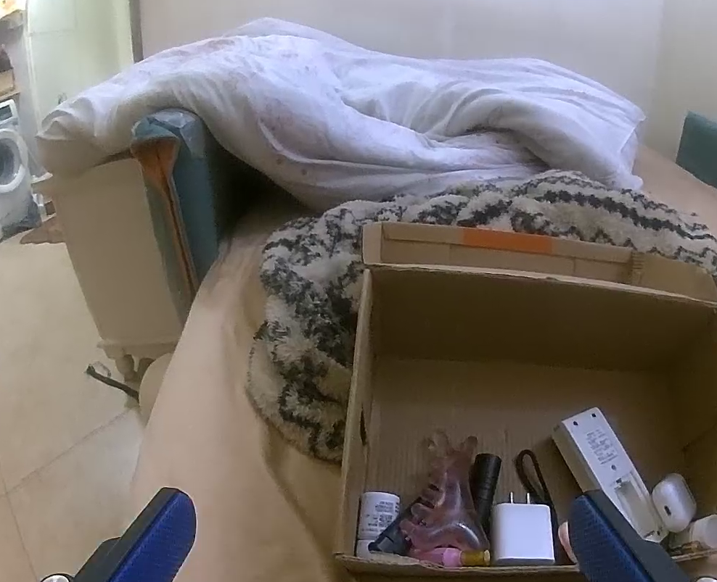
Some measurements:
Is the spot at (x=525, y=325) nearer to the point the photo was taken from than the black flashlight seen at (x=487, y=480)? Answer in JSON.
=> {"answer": false}
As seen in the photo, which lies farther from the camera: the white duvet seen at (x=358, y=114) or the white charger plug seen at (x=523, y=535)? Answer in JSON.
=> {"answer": "white duvet"}
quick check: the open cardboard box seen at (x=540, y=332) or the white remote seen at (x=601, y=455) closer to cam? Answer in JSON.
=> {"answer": "white remote"}
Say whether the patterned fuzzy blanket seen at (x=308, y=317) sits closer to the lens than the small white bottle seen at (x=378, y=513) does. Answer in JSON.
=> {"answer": false}
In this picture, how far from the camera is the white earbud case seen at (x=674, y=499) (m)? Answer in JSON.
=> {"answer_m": 0.235}
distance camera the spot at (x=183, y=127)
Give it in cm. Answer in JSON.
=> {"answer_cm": 49.1}
